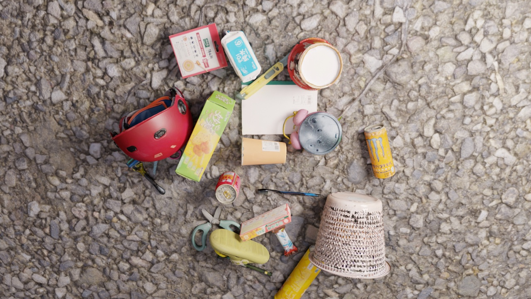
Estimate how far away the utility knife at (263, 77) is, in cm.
102.0
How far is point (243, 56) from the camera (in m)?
0.943
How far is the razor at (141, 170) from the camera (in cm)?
112.0
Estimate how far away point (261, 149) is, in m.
1.024
